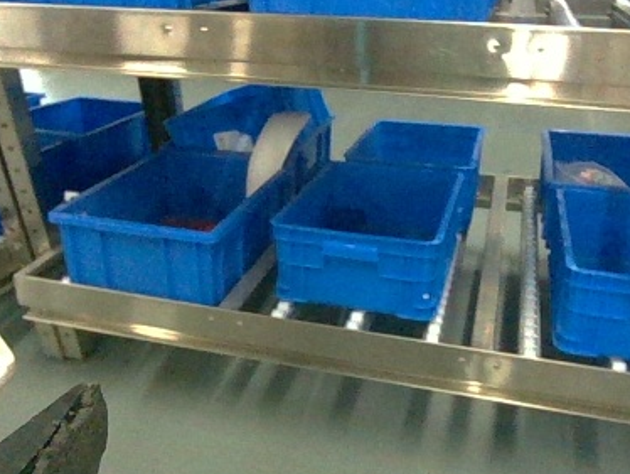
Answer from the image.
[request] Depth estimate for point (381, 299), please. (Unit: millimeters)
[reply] Somewhere near 1263 millimeters.
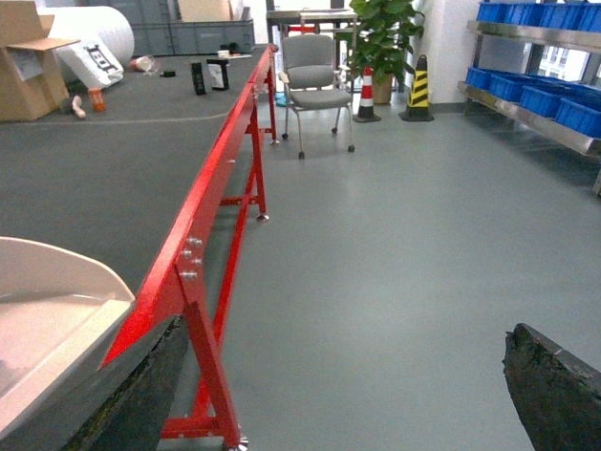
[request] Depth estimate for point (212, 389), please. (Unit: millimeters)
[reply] Somewhere near 1037 millimeters.
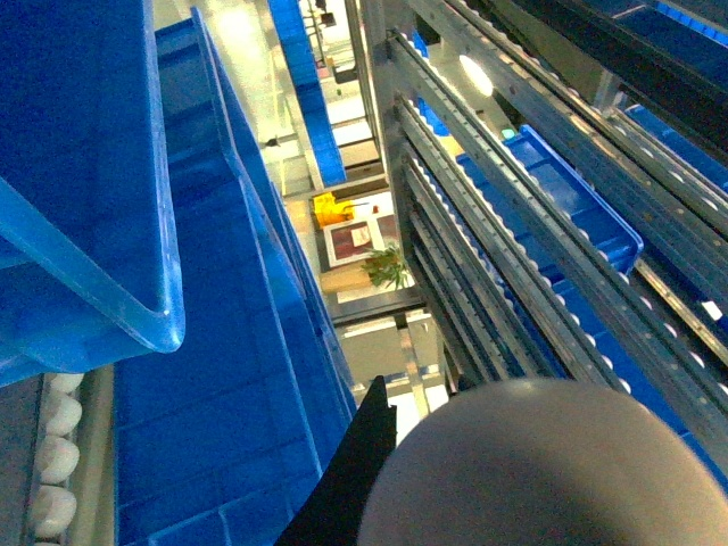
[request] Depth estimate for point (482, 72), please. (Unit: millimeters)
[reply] Somewhere near 566 millimeters.
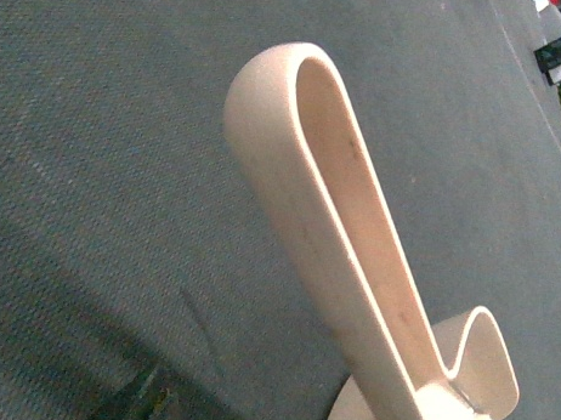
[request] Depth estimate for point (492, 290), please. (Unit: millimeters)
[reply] Somewhere near 438 millimeters.
